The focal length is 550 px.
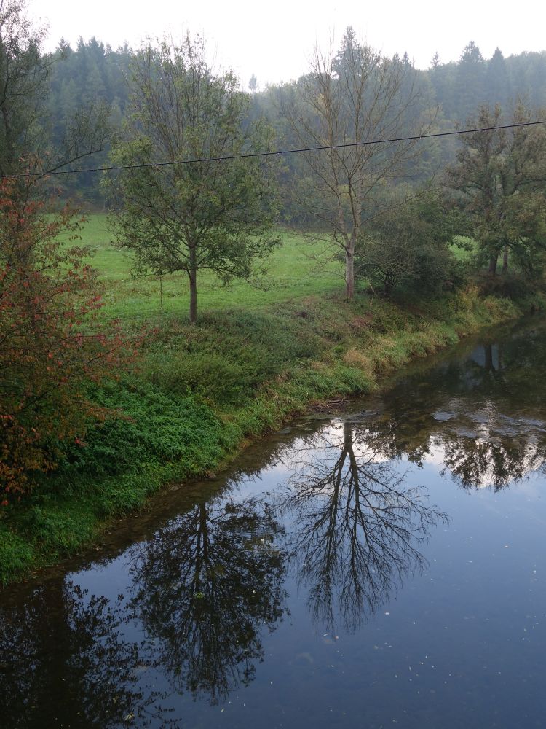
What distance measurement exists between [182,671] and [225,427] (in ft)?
24.0

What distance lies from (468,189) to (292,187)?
16.3m

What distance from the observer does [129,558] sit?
9.34 meters

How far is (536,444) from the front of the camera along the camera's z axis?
1391cm

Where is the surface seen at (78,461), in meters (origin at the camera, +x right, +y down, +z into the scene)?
(-3.82, 1.90, 10.79)

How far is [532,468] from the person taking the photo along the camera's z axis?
12.6 meters

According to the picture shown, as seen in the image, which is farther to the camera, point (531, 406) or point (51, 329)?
point (531, 406)

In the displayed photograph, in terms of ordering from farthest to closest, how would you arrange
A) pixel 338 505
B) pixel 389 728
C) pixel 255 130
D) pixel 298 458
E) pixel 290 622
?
1. pixel 255 130
2. pixel 298 458
3. pixel 338 505
4. pixel 290 622
5. pixel 389 728

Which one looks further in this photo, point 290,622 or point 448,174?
point 448,174

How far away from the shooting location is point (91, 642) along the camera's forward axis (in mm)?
7410

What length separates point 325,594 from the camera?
850cm

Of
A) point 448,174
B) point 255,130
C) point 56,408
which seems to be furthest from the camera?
point 448,174

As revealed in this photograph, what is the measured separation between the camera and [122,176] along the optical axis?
52.8 ft

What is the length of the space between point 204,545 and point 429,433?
768 cm

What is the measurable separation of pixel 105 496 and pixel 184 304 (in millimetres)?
11514

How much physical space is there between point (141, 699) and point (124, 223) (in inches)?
526

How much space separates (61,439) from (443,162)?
5800 cm

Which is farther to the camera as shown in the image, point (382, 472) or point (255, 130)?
point (255, 130)

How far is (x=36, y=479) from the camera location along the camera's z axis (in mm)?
10000

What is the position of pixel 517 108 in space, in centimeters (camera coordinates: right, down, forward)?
(1409, -1476, 3164)

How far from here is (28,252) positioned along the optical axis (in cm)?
936

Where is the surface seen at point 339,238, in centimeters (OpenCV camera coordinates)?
(364, -690, 2998)

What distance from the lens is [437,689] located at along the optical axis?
6.55 metres
